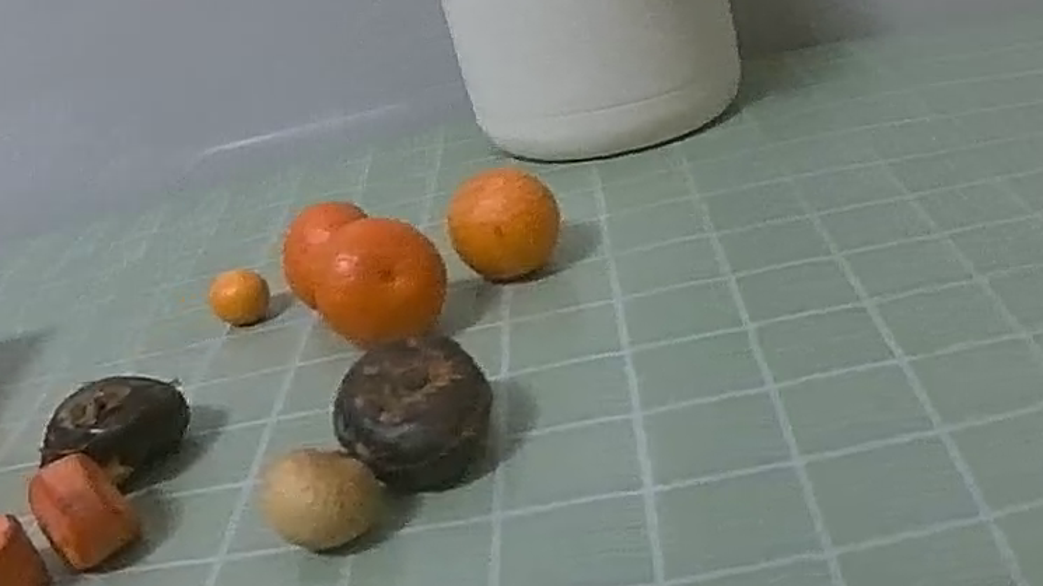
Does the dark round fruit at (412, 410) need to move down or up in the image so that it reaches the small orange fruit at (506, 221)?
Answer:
up
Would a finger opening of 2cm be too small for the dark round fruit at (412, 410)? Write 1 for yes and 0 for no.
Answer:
1
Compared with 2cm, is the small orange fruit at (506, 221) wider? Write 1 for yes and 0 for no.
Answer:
1
